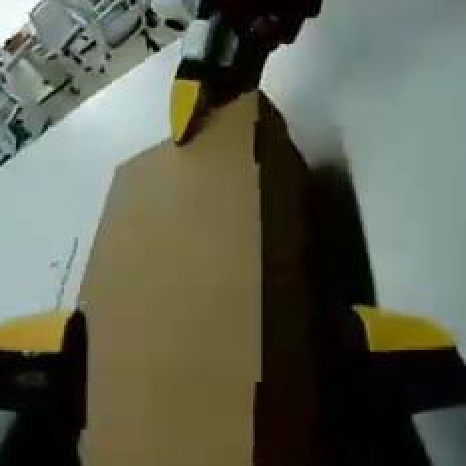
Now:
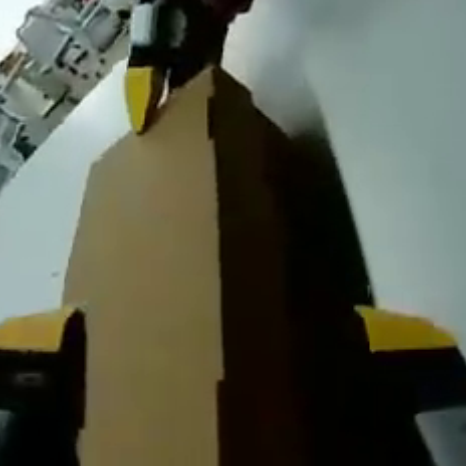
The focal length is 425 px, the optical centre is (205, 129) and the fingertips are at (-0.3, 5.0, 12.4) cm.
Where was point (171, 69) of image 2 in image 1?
[216, 88]
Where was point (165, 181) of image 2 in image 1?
[200, 195]
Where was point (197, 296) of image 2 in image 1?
[233, 308]
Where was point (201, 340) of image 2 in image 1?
[235, 349]
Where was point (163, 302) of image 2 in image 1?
[197, 312]
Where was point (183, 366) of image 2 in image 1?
[214, 372]
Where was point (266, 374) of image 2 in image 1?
[283, 382]
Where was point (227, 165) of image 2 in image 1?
[269, 191]
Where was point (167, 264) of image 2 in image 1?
[203, 276]
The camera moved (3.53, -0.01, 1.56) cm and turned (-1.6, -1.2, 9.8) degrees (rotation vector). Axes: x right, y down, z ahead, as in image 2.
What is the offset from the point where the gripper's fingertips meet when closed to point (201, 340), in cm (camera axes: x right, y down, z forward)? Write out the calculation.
In image 1: (235, 349)
Lens distortion: too large to triangulate
Depth ≈ 16.3 cm
Right of the camera ≈ -0.1 cm
Down from the camera ≈ 8.9 cm
Offset = (right, down, depth) − fingertips = (-0.1, 8.9, 16.3) − (-0.3, 5.0, 12.4) = (0.2, 3.9, 3.9) cm
Between the fingers? no
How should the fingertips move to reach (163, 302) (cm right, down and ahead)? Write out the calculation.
In image 1: (197, 312)
Lens distortion: large, but it has little effect on this depth
Without the rotation = (197, 312) rotated by (1.6, 1.2, -9.8) degrees = (236, 296)
Shift in x = 236 − 163 = 73 px
Pixels from centre = 236 − 205 = 31 px
Depth = (focal length × move right − pixels from centre × move ahead) / shift = (425 × 3.53 − 31 × 1.56) / 73 = (1500.25 − 48.36) / 73 = 1451.89 / 73 = 19.9 cm
Right of the camera ≈ -2.1 cm
Down from the camera ≈ 8.6 cm
Offset = (right, down, depth) − fingertips = (-2.1, 8.6, 19.9) − (-0.3, 5.0, 12.4) = (-1.8, 3.6, 7.5) cm
Between the fingers? no
